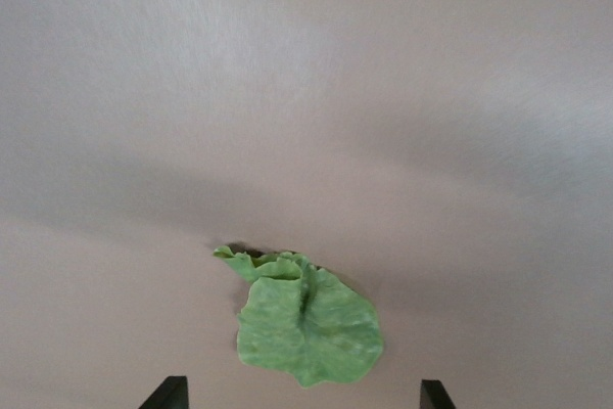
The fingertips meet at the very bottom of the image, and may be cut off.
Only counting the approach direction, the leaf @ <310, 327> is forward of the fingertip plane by 5.5 inches.
